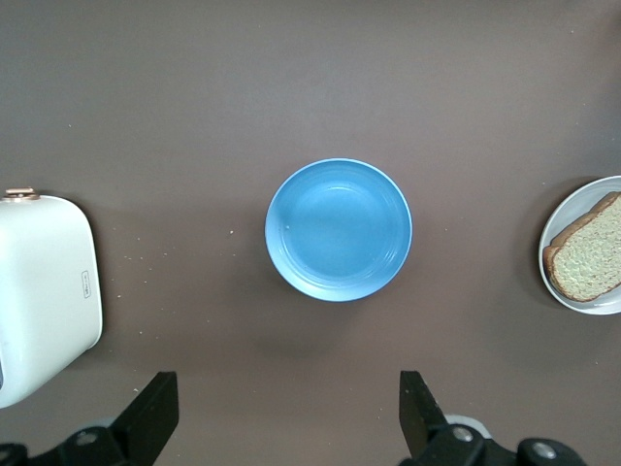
If the arm jogs its gripper a bit to the right in the camera image, does that move it toward or away from the white toaster?
[A] away from
[B] toward
A
Which direction, right or left, would a camera pan that heads away from the white toaster?
[A] right
[B] left
A
